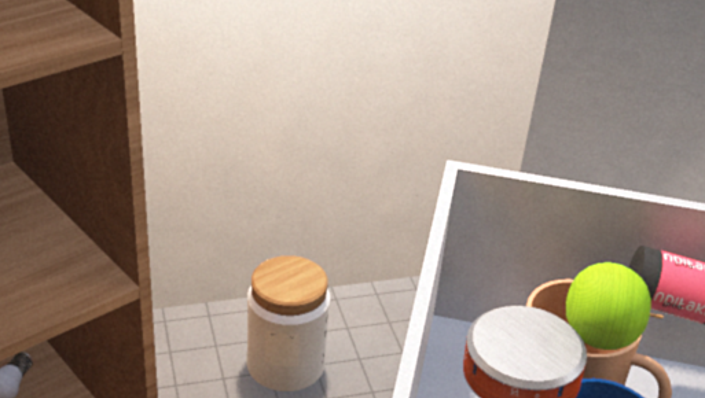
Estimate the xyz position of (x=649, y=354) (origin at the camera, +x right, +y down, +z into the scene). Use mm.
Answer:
(271, 142, 885)

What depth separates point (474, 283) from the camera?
880mm

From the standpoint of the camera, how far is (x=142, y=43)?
1.084 meters

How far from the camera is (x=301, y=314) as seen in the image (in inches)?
30.46

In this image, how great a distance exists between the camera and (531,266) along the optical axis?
2.811 feet

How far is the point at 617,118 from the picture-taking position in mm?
2505

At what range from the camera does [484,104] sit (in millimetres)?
1266

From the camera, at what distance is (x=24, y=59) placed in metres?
0.502

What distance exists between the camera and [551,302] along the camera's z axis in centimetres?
81.5

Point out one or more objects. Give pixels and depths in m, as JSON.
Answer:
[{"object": "bulb", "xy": [4, 382], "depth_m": 0.759}, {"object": "jar", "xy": [287, 323], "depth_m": 0.770}]

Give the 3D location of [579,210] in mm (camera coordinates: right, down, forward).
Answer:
(191, 10, 814)
